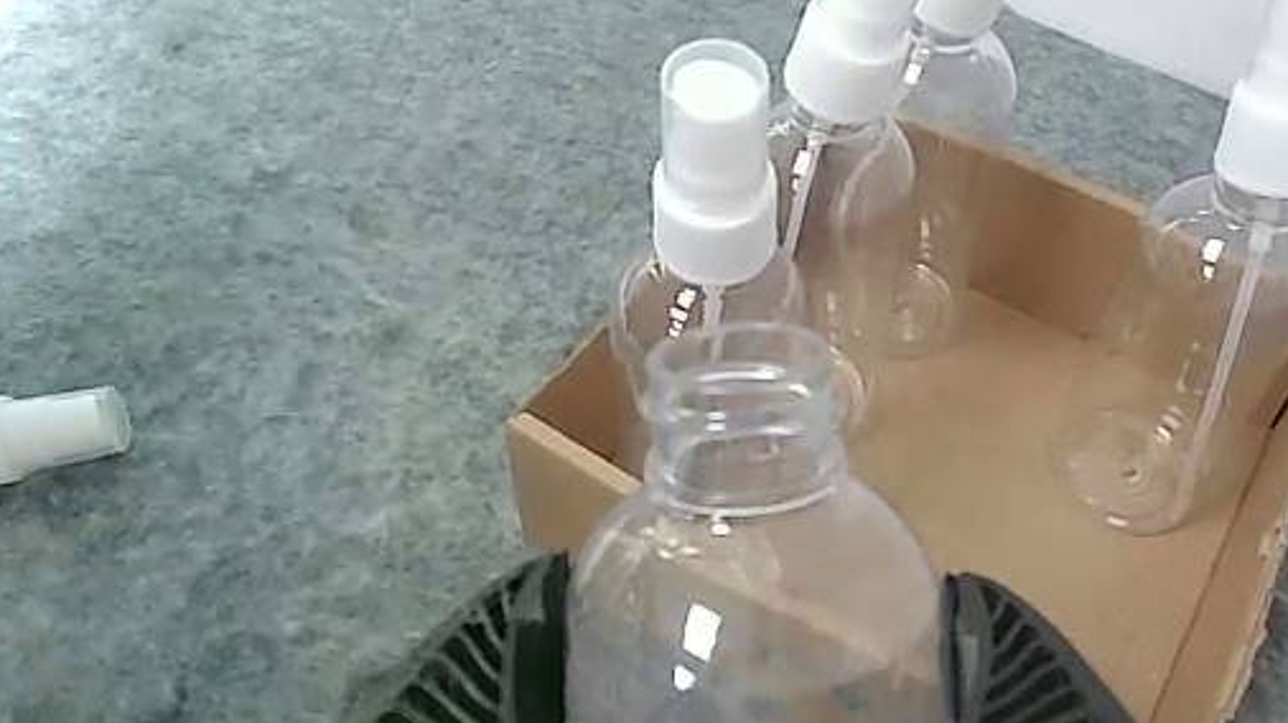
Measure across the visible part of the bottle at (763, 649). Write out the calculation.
Actual size ≈ 4.1 cm
Edges: (568, 649), (940, 649)
Size in pixels = 940 − 568 = 372 px
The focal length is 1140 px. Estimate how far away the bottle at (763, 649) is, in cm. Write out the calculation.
Depth = focal length × actual size ÷ size in pixels = 1140 × 4.1 ÷ 372 = 12.6 cm
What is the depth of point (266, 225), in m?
0.347
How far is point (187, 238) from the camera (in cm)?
34.1
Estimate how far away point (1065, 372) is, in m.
0.360
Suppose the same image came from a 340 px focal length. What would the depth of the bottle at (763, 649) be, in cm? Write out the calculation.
Depth = focal length × actual size ÷ size in pixels = 340 × 4.1 ÷ 372 = 3.7 cm
